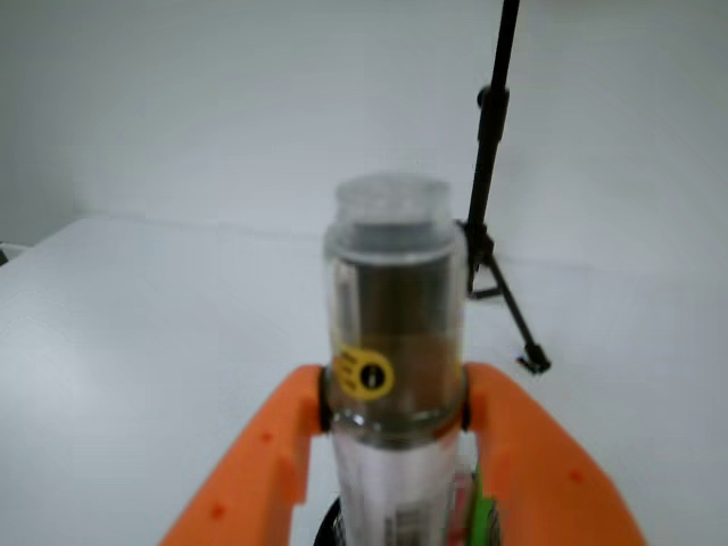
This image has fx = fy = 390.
[request] Less than 20in from the camera: is that where the point at [594, 290] is?
[reply] Yes
[request] Which of the point at [667, 438] and the point at [88, 282] is at the greater distance from the camera?
[reply] The point at [88, 282]
[request] For this image, determine the depth of the point at [81, 19].
[reply] 15.7in
[request] How much distance separates the camera from the point at [139, 160]?
[reply] 19.1in
[request] Along the viewing direction, how far away is the point at [48, 160]?
[reply] 19.9in
[request] Depth of the point at [38, 124] from the viewer?
[reply] 18.7in
